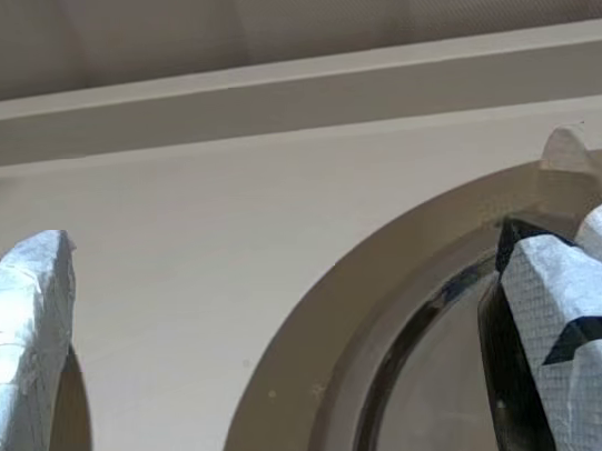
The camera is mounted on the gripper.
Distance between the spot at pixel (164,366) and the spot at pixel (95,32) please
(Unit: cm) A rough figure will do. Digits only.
15

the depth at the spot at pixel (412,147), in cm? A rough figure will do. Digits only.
31

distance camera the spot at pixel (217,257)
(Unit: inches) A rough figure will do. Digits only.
11

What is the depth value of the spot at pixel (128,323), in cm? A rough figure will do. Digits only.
27

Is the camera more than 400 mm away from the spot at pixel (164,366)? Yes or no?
No

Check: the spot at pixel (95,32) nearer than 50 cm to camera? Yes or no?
Yes

